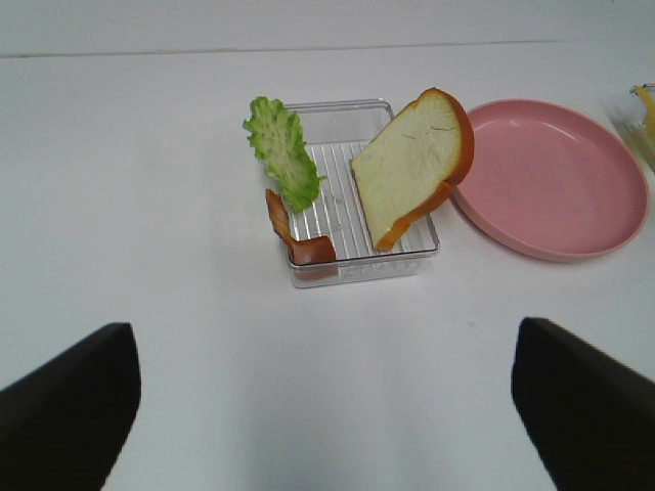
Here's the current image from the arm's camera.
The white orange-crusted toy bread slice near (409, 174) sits 34.8 centimetres from the gripper's fingertips.
